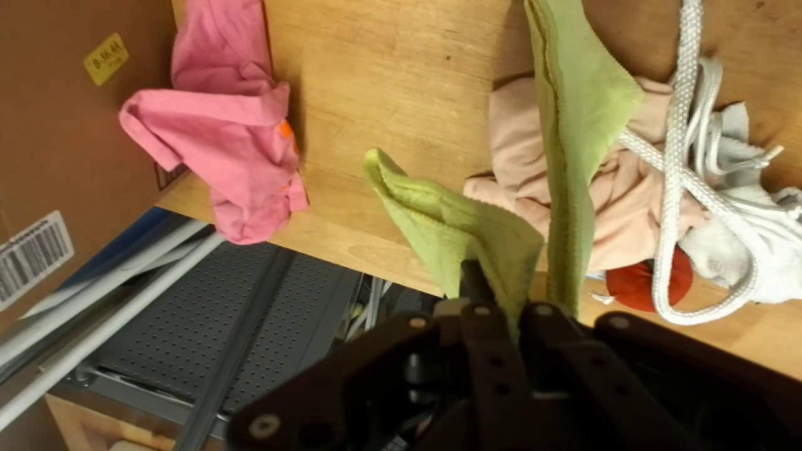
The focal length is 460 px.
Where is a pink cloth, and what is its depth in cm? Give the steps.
Position in the image: (210, 126)
Edges: (129, 135), (287, 111)
Apparent size = sqrt((287 - 129)^2 + (135 - 111)^2) = 160 px
Real size: about 14.9 cm
Distance = focal length * real size / apparent size = 460 * 14.9 / 160 = 42.8 cm
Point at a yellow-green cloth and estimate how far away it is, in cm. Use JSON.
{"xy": [458, 229], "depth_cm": 17.4}
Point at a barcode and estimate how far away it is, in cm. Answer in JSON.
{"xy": [37, 251], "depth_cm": 38.1}
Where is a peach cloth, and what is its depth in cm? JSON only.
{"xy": [624, 186], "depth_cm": 40.2}
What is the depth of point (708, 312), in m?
0.459
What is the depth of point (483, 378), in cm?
9.2
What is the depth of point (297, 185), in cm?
57.9
